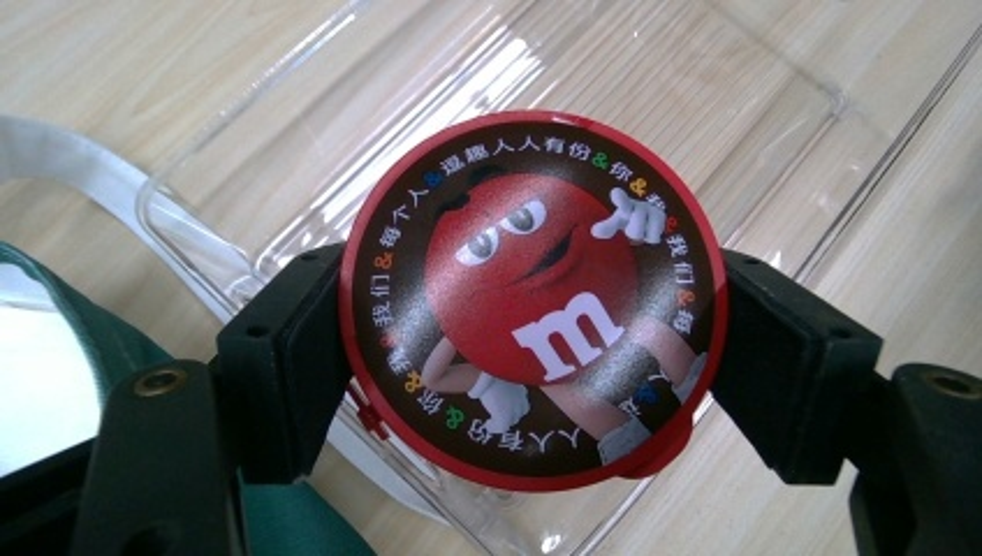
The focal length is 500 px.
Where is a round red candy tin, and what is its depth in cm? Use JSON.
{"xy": [533, 283], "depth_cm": 7.1}
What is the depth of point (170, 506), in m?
0.049
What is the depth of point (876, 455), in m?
0.067
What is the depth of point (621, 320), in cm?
7.1
